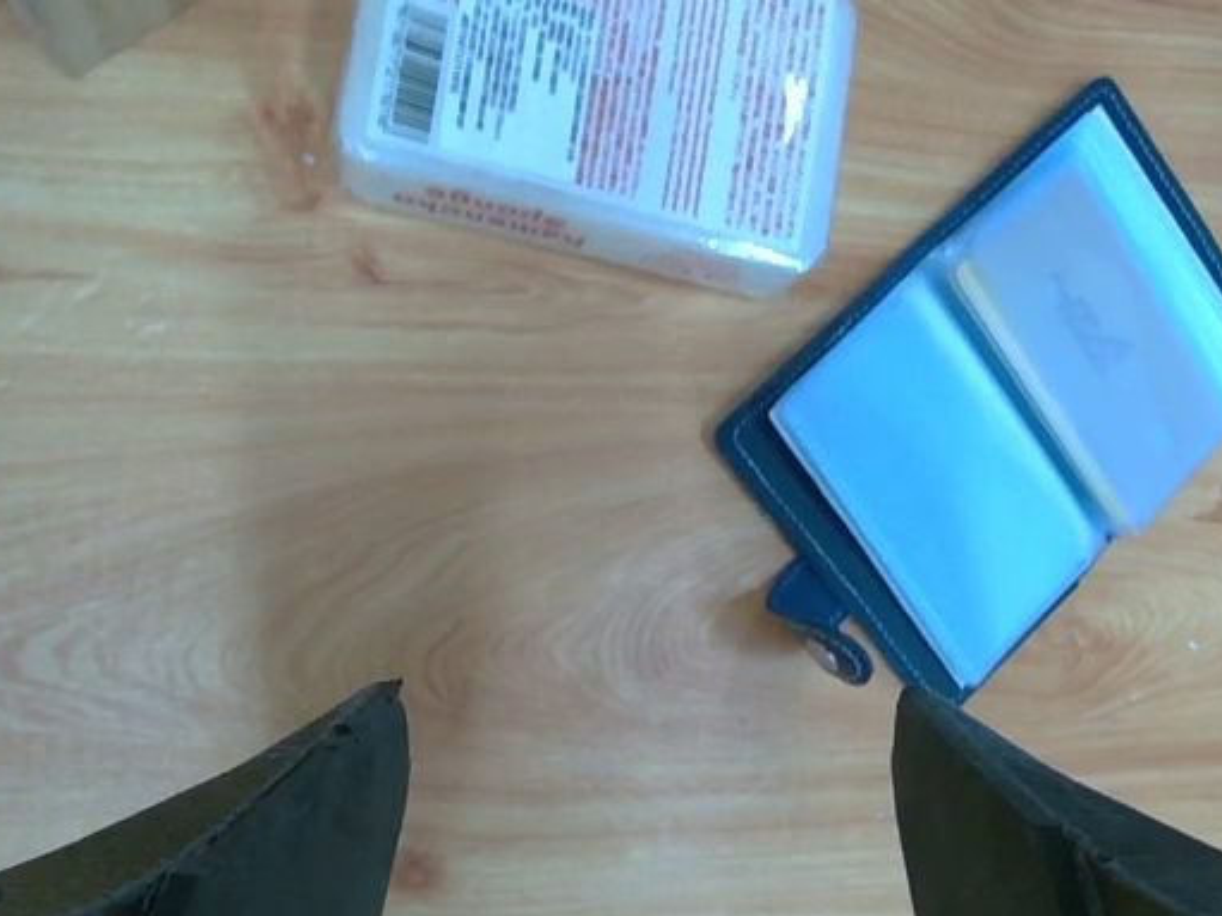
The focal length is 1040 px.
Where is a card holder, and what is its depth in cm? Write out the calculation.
Position in the image: (979, 431)
Endpoints: (880, 278), (1118, 536)
Size in the image = sqrt((1118 - 880)**2 + (536 - 278)**2) = 351 px
Physical size ~ 9.9 cm
Distance = focal length * physical size / size in the image = 1040 * 9.9 / 351 = 29.3 cm
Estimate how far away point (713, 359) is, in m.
0.263
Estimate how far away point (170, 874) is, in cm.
7.9
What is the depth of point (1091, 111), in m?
0.286
